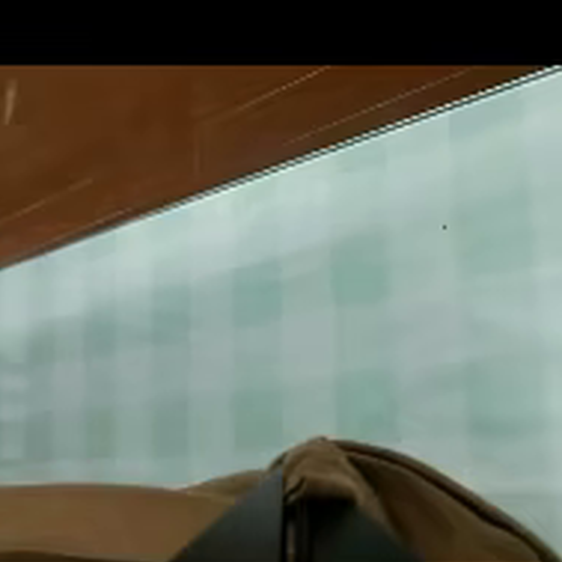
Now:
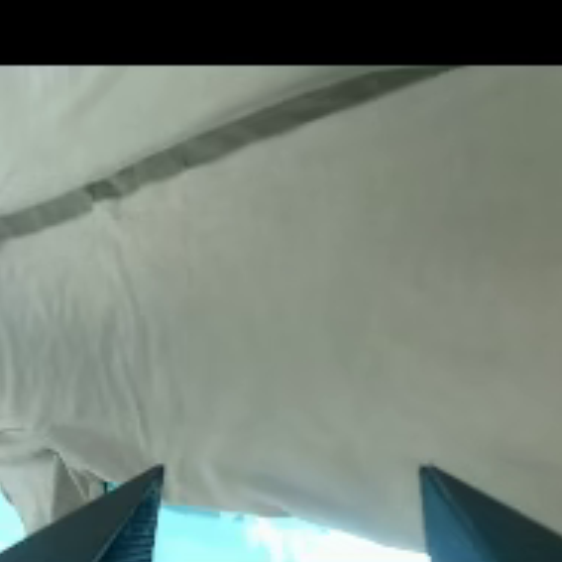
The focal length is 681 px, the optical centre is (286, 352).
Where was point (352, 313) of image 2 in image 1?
out of view
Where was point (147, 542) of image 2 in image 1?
on the gripper
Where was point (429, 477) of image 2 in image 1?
on the gripper
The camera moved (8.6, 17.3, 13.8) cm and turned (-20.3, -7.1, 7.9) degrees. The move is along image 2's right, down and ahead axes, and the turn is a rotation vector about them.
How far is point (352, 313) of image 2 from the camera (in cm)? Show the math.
Same point in image 1: out of view, so can't triangulate
Estimated depth ≈ 28.8 cm
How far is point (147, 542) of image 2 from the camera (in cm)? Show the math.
Same point in image 1: it moves with the camera, so can't triangulate
Estimated depth ≈ 17.8 cm
